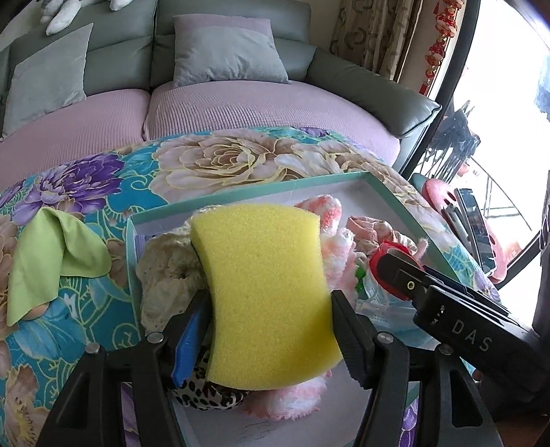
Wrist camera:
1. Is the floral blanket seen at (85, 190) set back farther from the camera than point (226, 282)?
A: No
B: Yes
B
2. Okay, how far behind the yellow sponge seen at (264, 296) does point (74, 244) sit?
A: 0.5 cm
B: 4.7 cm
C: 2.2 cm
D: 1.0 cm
B
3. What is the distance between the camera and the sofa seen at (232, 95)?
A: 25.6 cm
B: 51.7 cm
B
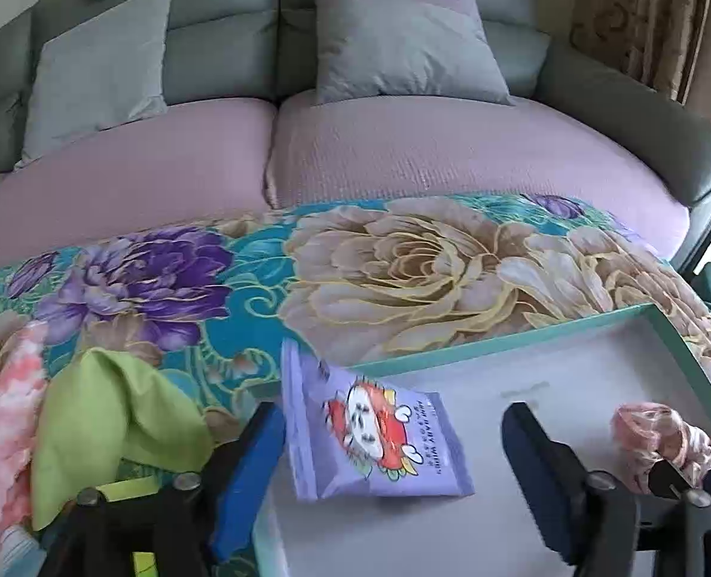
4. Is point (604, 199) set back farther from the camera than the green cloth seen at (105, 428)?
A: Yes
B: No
A
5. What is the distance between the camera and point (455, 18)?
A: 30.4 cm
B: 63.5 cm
B
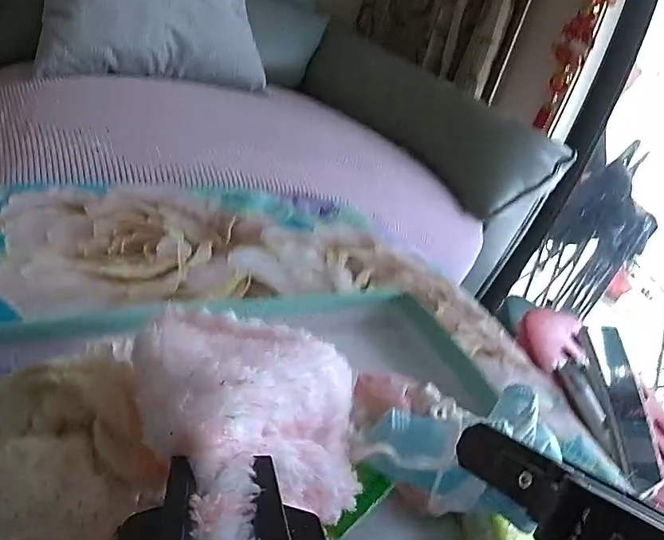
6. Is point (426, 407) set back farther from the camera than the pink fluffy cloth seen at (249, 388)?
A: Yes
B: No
A
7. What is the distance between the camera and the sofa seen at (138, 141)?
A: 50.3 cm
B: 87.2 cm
A
